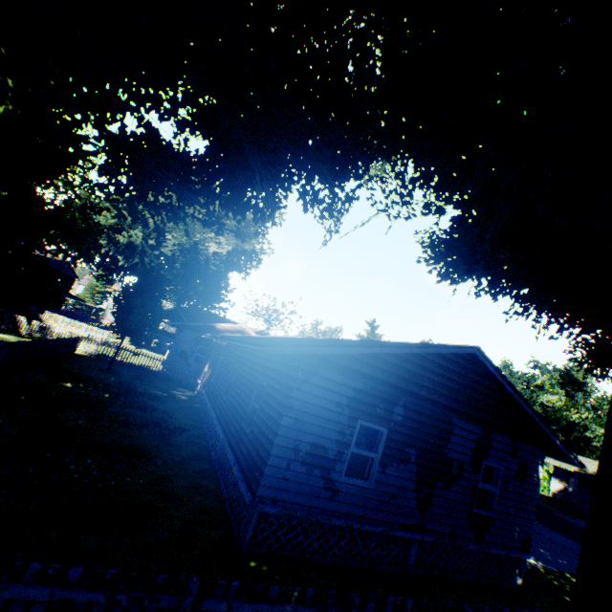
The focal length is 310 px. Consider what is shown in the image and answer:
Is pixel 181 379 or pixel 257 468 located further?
pixel 181 379

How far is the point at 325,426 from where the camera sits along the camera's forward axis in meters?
7.90

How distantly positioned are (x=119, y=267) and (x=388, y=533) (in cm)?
4655

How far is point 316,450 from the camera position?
7.75 m

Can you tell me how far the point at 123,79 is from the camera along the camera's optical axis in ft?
14.0

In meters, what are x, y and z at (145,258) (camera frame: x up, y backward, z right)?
(5.88, -38.00, -19.89)

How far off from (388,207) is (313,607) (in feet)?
36.7

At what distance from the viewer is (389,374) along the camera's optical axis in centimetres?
878

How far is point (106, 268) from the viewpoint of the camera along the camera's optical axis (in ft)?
146

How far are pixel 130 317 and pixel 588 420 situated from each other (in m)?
64.1

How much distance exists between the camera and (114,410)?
528 inches

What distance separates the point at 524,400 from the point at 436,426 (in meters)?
3.31

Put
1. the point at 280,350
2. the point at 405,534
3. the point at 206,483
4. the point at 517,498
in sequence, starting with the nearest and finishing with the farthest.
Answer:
the point at 280,350, the point at 405,534, the point at 206,483, the point at 517,498

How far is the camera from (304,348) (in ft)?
23.9

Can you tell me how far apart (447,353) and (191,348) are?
23.0 metres

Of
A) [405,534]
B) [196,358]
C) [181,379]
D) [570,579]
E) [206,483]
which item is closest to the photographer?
[405,534]

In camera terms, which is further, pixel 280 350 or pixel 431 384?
pixel 431 384

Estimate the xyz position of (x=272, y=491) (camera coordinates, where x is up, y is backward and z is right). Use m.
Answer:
(-4.39, -7.25, -0.80)

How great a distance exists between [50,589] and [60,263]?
64696mm

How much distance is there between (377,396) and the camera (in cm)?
856

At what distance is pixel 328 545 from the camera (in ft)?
25.5

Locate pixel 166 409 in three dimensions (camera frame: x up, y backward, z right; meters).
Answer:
(-5.63, -16.59, -7.54)
